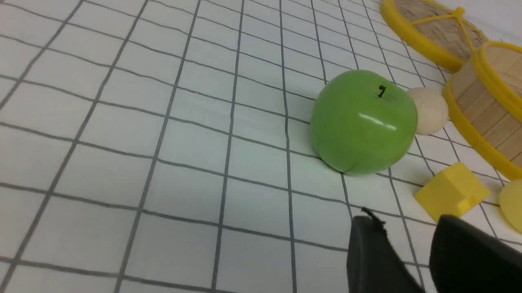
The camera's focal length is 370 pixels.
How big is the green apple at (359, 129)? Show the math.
Real size ≈ 7.6 cm
Edge pixels: (339, 170), (385, 78)
Size in the image = √((385 - 339)² + (170 - 78)²) = 103 px
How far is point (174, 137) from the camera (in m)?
0.241
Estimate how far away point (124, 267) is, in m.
0.174
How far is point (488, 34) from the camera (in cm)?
73.1
